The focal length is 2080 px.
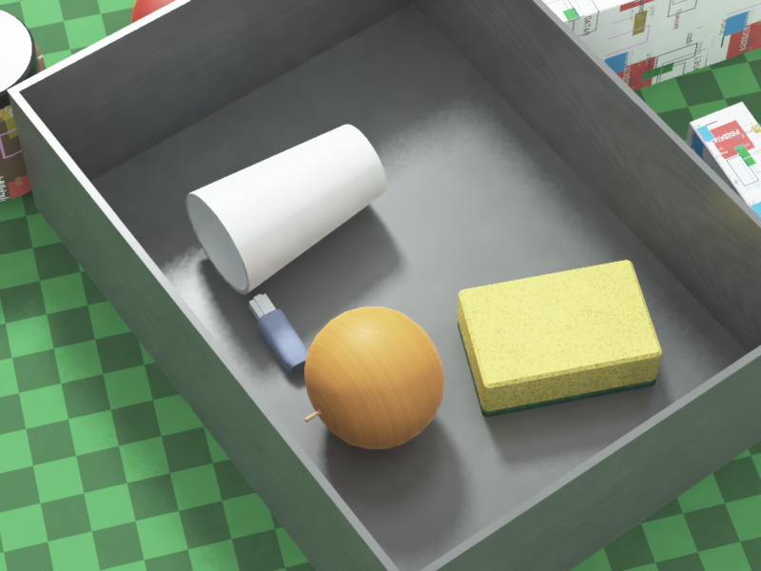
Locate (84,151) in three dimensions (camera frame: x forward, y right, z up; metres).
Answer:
(1.313, -0.187, 0.084)

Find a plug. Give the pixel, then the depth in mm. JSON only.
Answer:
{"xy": [279, 334], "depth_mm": 1260}

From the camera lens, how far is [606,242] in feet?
4.304

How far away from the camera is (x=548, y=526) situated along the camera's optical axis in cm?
111.5

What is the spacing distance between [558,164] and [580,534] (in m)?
0.288

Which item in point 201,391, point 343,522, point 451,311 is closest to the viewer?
point 343,522

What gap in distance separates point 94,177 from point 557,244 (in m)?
0.301

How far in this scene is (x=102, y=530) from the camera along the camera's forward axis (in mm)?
1205

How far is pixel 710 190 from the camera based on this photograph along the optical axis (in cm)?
120.2

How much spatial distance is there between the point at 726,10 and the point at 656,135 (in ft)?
0.550

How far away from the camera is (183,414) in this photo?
1.248 m

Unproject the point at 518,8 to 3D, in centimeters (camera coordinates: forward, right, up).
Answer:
(129.0, 8.6, 17.2)

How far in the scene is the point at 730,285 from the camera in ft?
4.070

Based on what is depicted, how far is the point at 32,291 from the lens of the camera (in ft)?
4.255

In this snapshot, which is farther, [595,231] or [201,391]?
[595,231]

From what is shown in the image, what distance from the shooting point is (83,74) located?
4.126 ft

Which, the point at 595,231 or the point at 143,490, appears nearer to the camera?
the point at 143,490

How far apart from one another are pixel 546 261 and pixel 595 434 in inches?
4.98

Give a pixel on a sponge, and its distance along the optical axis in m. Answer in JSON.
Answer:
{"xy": [557, 338], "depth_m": 1.229}
